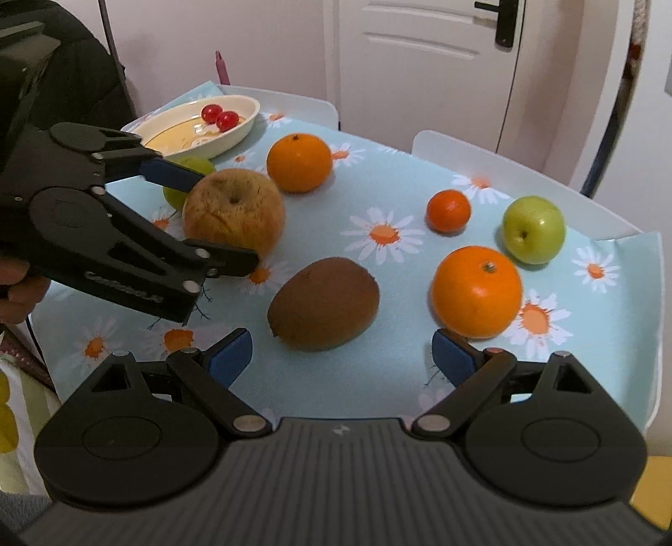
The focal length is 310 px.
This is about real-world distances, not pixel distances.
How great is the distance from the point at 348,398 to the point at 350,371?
0.056ft

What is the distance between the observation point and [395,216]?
0.26 metres

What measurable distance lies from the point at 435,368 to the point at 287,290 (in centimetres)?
9.8

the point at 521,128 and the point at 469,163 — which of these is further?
the point at 521,128

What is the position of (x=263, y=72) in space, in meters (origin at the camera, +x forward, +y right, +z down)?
(1.035, -0.293, -0.718)

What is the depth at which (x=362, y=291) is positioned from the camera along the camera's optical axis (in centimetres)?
17.2

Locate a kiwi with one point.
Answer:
[323,303]

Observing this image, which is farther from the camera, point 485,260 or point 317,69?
point 317,69

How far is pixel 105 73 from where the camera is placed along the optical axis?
49.2 centimetres

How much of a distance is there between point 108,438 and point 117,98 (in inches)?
32.77

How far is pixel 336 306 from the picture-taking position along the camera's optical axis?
164 millimetres

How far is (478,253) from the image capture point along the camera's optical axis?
0.575 feet

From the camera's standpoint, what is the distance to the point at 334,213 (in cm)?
26.7

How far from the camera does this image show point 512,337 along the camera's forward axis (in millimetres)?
182

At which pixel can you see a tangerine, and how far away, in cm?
(447, 210), 23.2 cm

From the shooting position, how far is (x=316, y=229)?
9.99 inches

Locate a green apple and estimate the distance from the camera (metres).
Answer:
[533, 229], 0.198 metres

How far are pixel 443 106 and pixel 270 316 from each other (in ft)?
3.92

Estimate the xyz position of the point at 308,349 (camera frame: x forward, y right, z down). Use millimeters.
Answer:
(168, -17, 50)

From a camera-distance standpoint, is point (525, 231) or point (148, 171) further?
point (525, 231)
